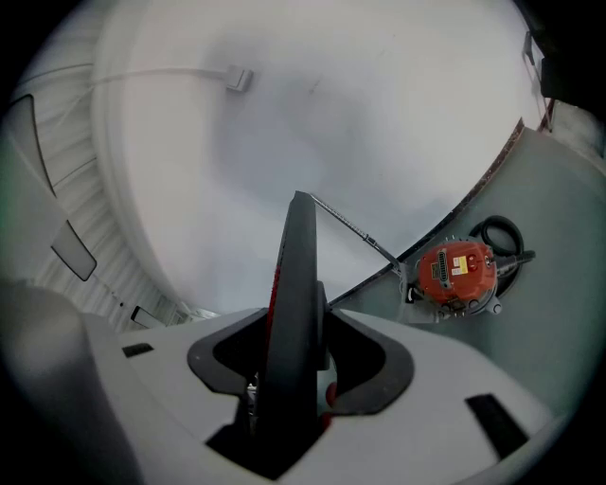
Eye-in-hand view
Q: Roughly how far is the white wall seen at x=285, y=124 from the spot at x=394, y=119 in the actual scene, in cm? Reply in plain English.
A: The Euclidean distance from the white wall seen at x=285, y=124 to the spot at x=394, y=119 measures 42.9 cm.
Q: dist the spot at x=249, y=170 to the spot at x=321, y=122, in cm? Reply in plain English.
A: Straight-line distance, the spot at x=249, y=170 to the spot at x=321, y=122: 36.8 cm.
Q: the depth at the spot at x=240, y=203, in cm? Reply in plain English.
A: The distance from the camera to the spot at x=240, y=203 comes out to 71.0 cm.
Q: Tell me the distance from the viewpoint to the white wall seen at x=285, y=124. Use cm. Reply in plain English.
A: The distance from the camera to the white wall seen at x=285, y=124 comes out to 45.5 cm.
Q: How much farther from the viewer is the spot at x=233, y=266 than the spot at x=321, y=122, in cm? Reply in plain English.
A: Taking the spot at x=321, y=122 as the reference, the spot at x=233, y=266 is farther away by 69.0 cm.
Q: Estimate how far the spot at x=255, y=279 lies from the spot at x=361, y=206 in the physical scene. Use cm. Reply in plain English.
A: The straight-line distance between the spot at x=361, y=206 and the spot at x=255, y=279 is 108.1 cm.
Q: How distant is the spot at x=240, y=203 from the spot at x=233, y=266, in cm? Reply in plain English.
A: The segment joining the spot at x=233, y=266 and the spot at x=240, y=203 has a length of 65.1 cm.
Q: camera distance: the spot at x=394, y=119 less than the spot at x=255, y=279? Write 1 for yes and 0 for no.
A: 1
